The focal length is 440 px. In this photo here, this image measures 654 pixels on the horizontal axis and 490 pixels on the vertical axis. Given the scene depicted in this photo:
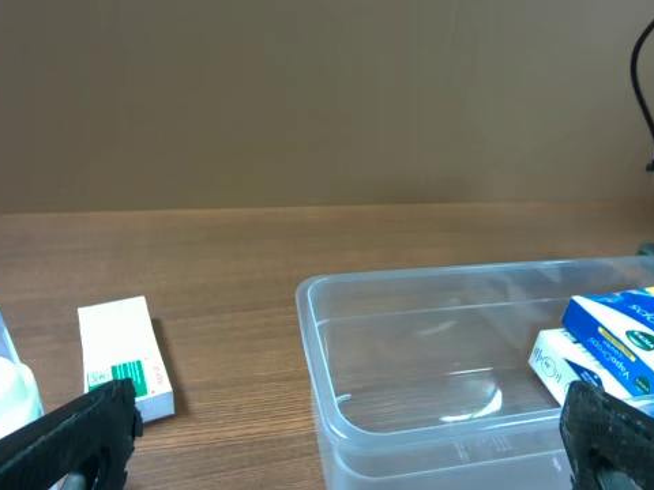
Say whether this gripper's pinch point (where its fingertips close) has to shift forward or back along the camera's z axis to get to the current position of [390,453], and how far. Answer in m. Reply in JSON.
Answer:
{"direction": "forward", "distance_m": 0.093}

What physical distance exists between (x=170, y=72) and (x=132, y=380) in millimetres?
373

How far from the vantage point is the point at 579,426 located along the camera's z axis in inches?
3.34

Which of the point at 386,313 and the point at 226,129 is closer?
the point at 386,313

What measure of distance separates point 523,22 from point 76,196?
618 millimetres

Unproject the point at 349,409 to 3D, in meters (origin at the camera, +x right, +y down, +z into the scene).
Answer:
(0.017, 0.118, 0.317)

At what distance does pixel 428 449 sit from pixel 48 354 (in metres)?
0.313

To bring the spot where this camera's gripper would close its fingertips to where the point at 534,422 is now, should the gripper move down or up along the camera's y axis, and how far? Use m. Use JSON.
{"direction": "down", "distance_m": 0.047}

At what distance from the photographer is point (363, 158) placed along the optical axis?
0.617 metres

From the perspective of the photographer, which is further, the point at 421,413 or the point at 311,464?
the point at 421,413

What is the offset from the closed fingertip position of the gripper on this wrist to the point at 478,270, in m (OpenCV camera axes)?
(0.102, -0.016, 0.210)

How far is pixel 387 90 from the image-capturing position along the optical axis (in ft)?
1.887

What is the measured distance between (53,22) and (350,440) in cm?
52.9

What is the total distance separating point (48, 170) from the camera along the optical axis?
55.8 cm

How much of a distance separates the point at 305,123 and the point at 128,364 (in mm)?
377

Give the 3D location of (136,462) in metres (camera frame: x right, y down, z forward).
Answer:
(-0.117, 0.134, 0.277)

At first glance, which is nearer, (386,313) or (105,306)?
(386,313)

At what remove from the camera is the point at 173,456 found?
11.08 inches

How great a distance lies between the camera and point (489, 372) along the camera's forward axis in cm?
35.3

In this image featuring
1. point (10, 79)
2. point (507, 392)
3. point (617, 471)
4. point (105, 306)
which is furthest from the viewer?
point (10, 79)

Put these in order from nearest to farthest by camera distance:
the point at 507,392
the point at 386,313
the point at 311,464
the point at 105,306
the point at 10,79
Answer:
the point at 311,464, the point at 386,313, the point at 507,392, the point at 105,306, the point at 10,79

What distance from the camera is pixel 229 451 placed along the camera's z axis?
28.6cm

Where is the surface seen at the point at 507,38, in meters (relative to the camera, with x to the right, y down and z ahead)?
(0.237, -0.271, 0.565)

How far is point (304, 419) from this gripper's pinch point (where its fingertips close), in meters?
0.232

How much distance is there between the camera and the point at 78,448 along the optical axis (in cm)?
7.7

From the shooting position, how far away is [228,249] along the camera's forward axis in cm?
51.8

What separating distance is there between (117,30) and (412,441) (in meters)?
0.518
